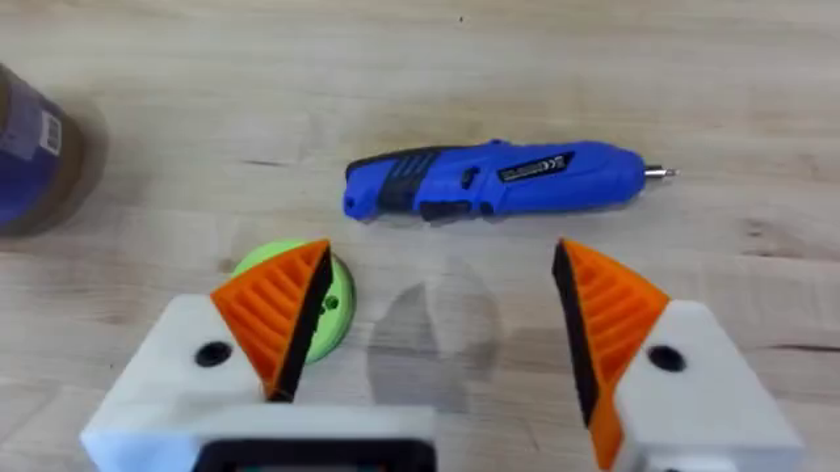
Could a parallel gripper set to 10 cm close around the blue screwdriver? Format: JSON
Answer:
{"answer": true}
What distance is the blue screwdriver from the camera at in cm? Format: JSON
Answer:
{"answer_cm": 31.7}
